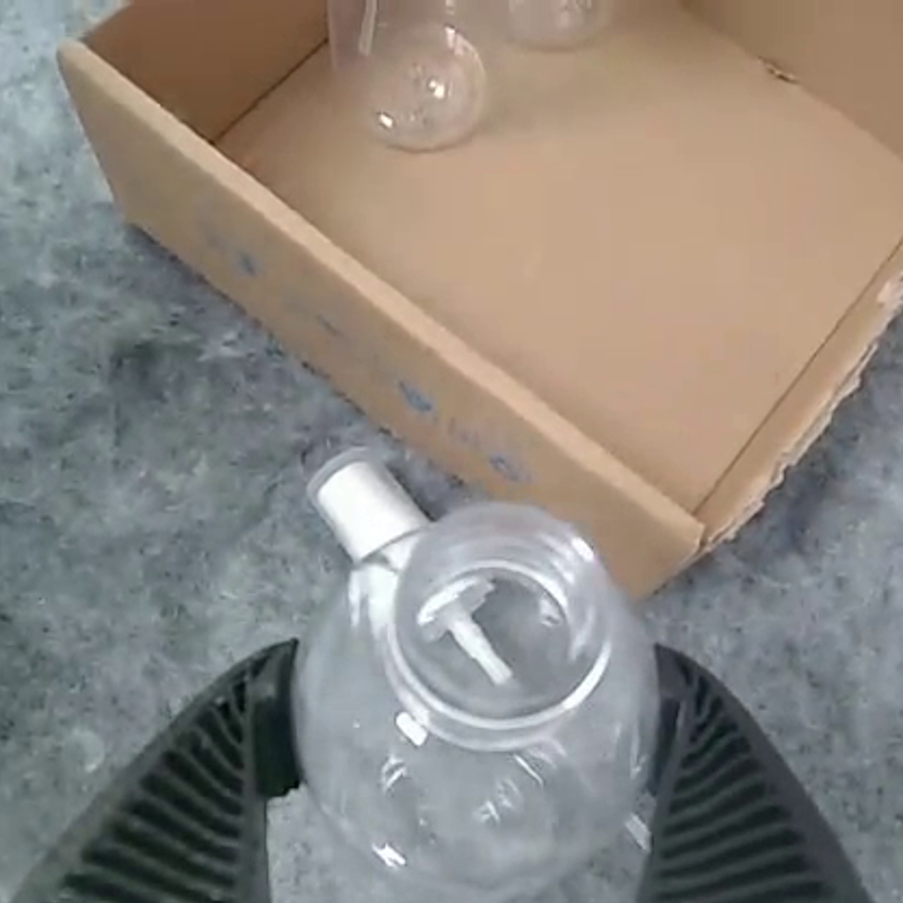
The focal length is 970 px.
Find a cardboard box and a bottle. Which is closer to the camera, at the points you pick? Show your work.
Cardboard box: pixel (613, 304), depth ≈ 23.9 cm
Bottle: pixel (479, 698), depth ≈ 11.3 cm
Depths: 11.3 < 23.9
Answer: bottle
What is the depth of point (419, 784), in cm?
11.5
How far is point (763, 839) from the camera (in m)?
0.095
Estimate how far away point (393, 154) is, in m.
0.247
